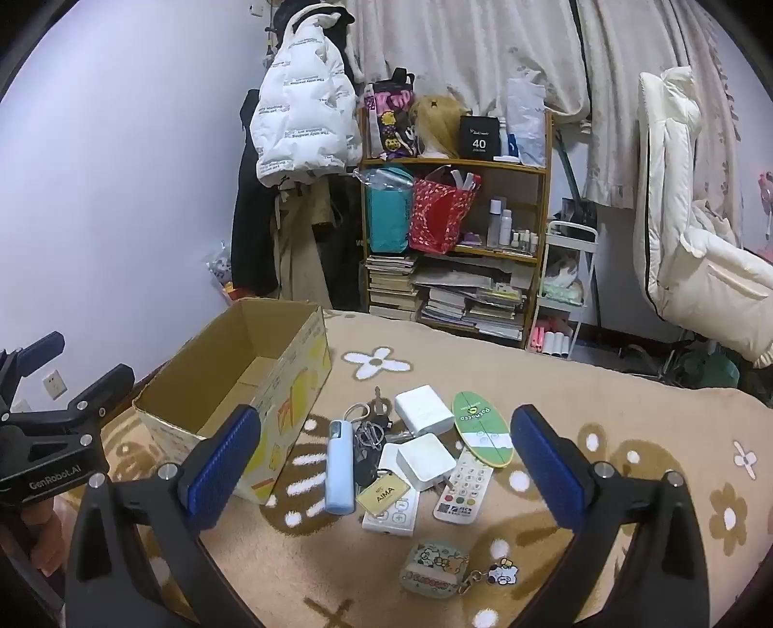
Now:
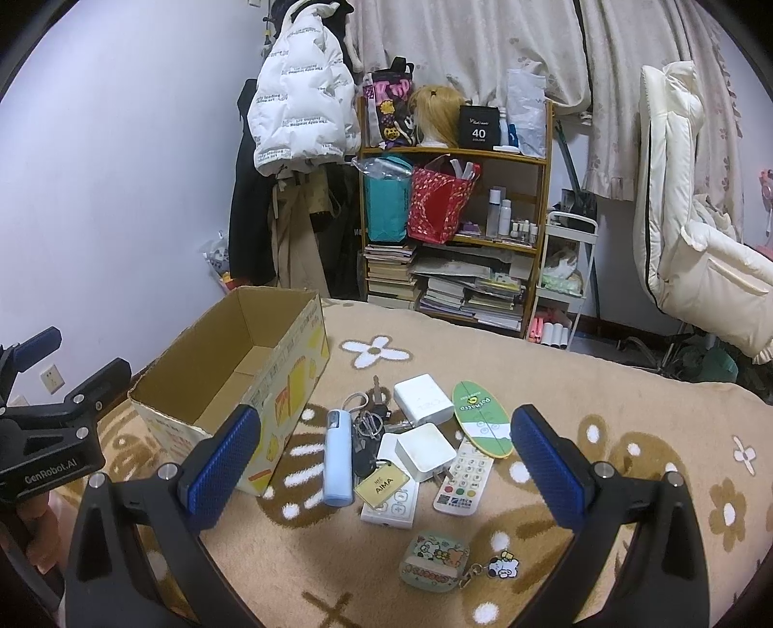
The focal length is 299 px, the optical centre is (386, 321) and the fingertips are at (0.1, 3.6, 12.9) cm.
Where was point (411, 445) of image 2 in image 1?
[412, 454]
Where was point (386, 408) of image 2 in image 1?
[387, 419]
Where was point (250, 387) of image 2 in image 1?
[253, 398]
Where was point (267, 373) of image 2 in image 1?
[270, 384]
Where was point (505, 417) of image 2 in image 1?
[504, 426]
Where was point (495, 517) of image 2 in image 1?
[494, 524]
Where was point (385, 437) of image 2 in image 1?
[386, 447]
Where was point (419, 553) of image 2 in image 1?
[419, 561]
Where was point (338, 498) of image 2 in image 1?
[340, 506]
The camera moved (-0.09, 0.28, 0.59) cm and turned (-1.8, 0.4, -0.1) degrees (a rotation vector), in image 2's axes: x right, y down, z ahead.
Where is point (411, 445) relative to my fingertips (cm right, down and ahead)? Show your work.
Same point in image 1: (412, 454)
Lens distortion: small
With the camera's turn undone = (412, 454) rotated by (1.8, -0.4, 0.1) degrees = (409, 443)
Parallax in x = 409 − 411 = -2 px, too small to triangulate
Depth by eye ≈ 27.9 cm
Right of the camera ≈ 2.5 cm
Down from the camera ≈ 12.3 cm
Offset = (right, down, depth) − fingertips = (2.5, 12.3, 27.9) − (0.1, 3.6, 12.9) = (2.4, 8.7, 15.0) cm
Would closing now pinch that exact spot? no
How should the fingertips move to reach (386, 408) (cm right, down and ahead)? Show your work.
Same point in image 1: (387, 419)
Lens distortion: small
With the camera's turn undone = (387, 419) rotated by (1.8, -0.4, 0.1) degrees = (385, 409)
Parallax in x = 385 − 386 = -1 px, too small to triangulate
Depth by eye ≈ 35.5 cm
Right of the camera ≈ 0.0 cm
Down from the camera ≈ 10.7 cm
Offset = (right, down, depth) − fingertips = (0.0, 10.7, 35.5) − (0.1, 3.6, 12.9) = (-0.1, 7.1, 22.6) cm
Would closing now pinch that exact spot? no
